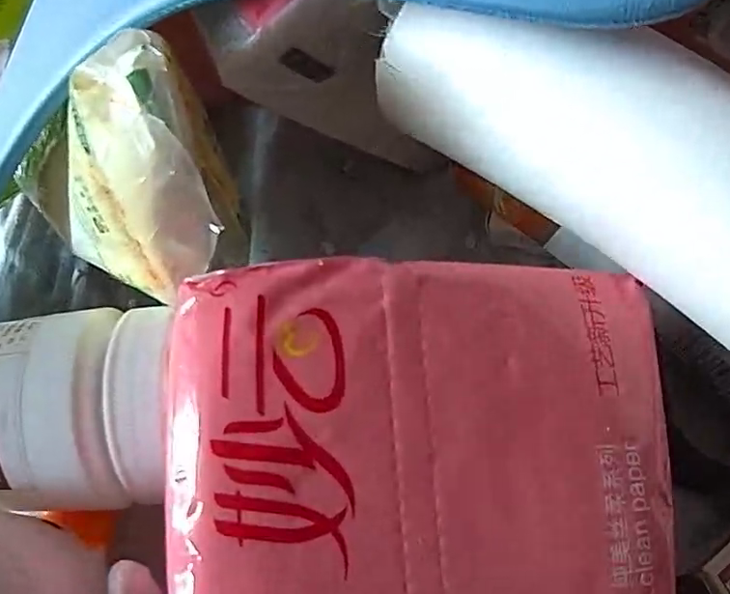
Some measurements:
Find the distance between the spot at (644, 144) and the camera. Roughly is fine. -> Roughly 3 inches.
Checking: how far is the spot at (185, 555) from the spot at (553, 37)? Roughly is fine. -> Roughly 4 inches.
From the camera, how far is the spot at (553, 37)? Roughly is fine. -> Roughly 4 inches.
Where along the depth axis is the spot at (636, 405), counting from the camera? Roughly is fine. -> Roughly 4 inches.
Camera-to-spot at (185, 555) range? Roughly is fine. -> Roughly 3 inches.
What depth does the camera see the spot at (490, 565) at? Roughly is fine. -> Roughly 3 inches.
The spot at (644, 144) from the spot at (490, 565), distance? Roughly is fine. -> Roughly 3 inches.
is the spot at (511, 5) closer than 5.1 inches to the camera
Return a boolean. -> True
